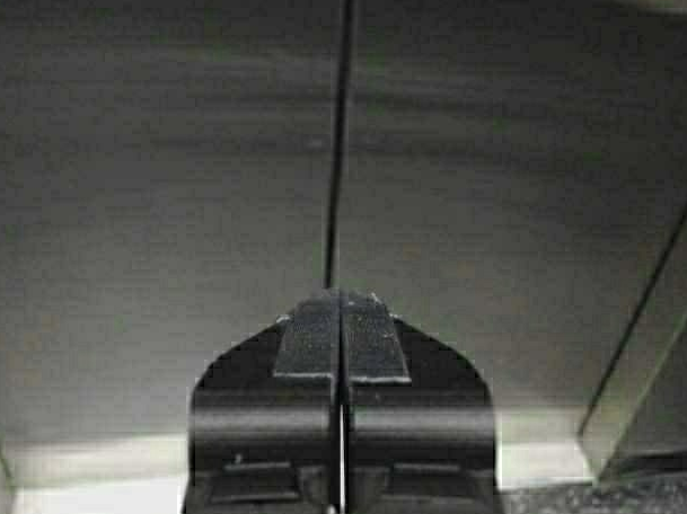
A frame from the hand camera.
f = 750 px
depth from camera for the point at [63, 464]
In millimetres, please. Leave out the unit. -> 956
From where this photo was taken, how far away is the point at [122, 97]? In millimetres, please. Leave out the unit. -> 627
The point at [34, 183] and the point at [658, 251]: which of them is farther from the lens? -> point at [658, 251]
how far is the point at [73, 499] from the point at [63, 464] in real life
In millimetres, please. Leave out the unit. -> 54
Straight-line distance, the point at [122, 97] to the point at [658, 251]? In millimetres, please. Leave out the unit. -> 631
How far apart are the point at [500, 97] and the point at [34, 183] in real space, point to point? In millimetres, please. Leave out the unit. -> 428
